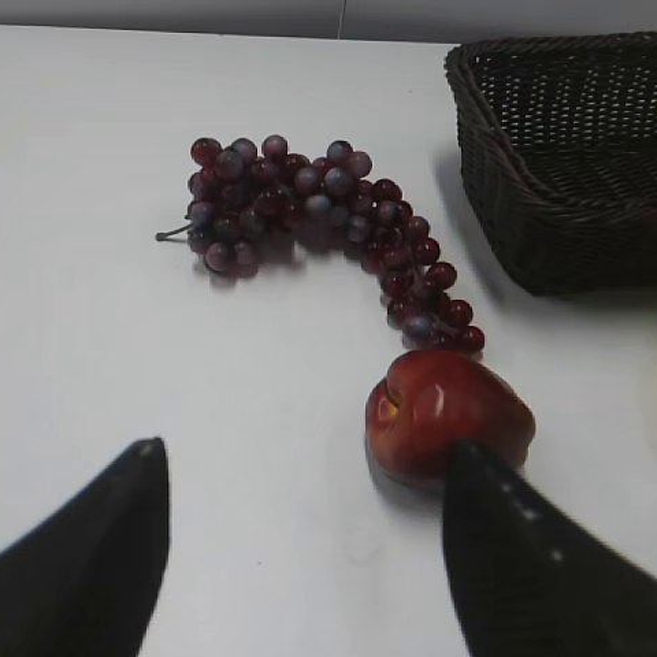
How far away is the basket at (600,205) from the hand's fingertips, in centimeters? Roughly is fine. Answer: 32
How far away is the dark red apple from the hand's fingertips, in centimeters? Roughly is fine. Answer: 22
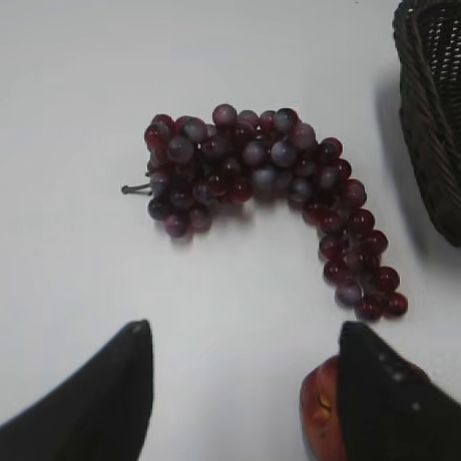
How far away is the dark red apple at (322,414) from the hand's fingertips, in centimeters? Roughly is fine. Answer: 21
